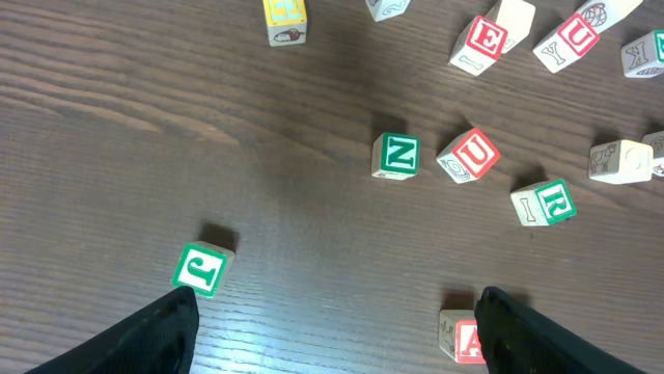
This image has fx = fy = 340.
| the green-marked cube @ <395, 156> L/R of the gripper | right |
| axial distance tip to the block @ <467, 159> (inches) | 6.7 |
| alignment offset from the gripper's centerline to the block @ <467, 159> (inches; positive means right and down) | (4.0, 0.9) |
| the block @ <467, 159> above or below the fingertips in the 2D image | above |
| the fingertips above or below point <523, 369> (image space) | above |
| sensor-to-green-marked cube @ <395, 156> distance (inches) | 9.8 |
